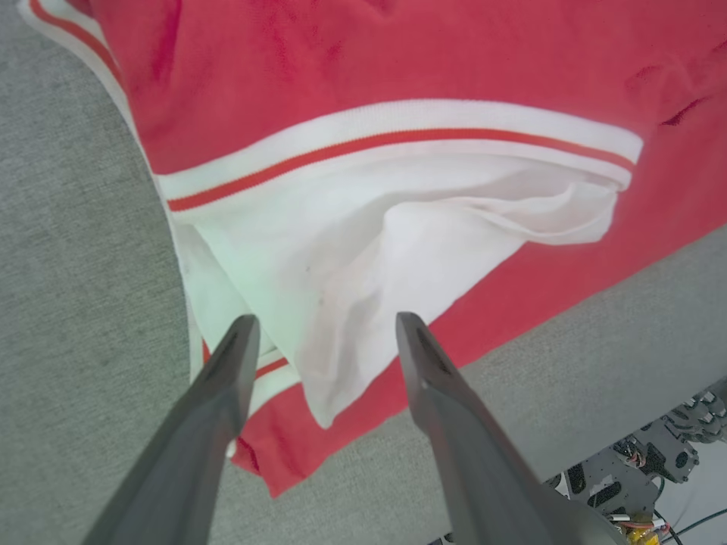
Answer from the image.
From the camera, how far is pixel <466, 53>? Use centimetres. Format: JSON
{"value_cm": 14.0}
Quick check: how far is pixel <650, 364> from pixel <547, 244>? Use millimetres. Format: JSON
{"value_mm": 108}
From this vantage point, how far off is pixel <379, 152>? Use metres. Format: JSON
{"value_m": 0.135}
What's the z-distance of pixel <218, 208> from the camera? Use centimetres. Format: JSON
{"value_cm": 12.2}
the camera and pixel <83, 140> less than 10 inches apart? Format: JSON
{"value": true}
